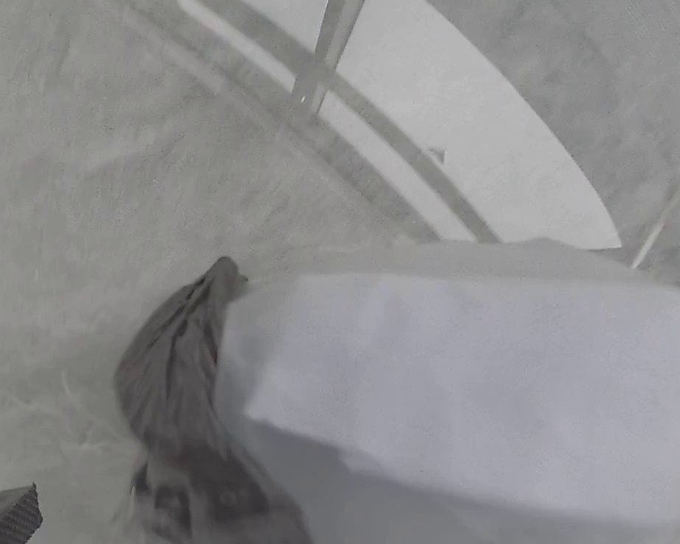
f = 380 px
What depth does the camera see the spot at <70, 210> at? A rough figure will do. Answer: 14 centimeters
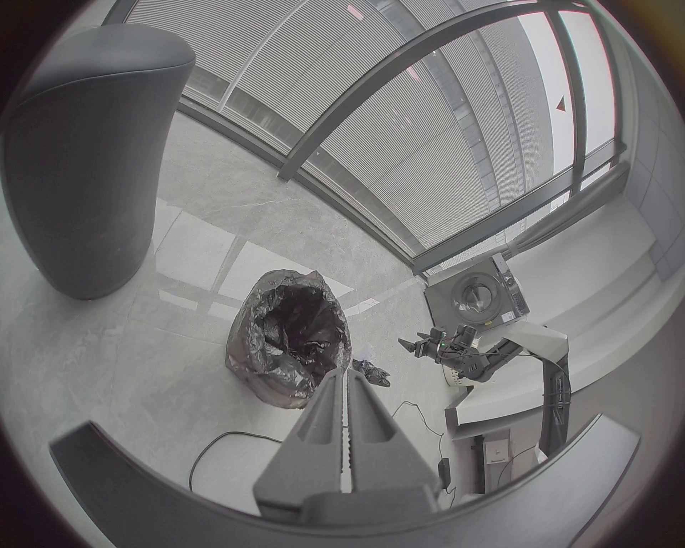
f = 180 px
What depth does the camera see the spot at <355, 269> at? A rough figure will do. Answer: 102 centimeters
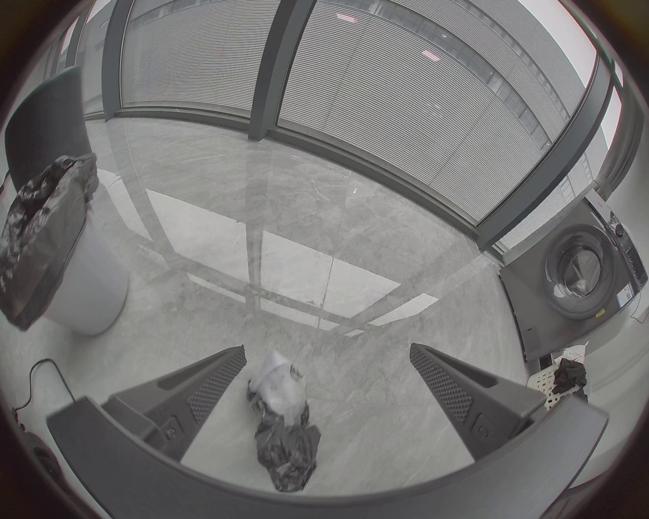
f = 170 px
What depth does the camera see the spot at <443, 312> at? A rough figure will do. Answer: 48 centimeters
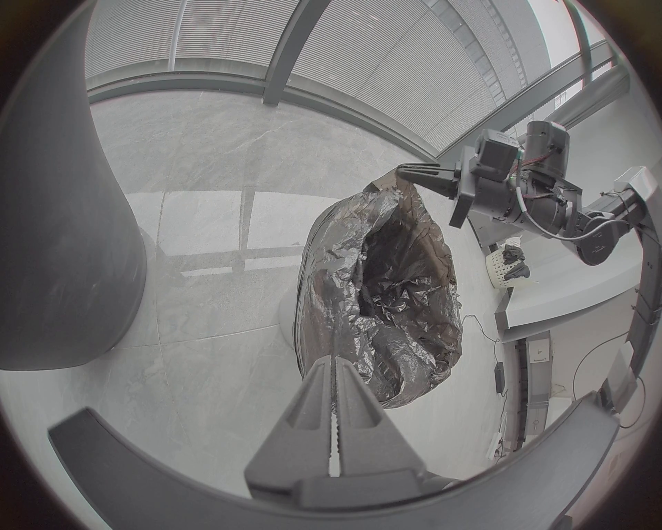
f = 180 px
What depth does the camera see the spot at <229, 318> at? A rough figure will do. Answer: 31 centimeters
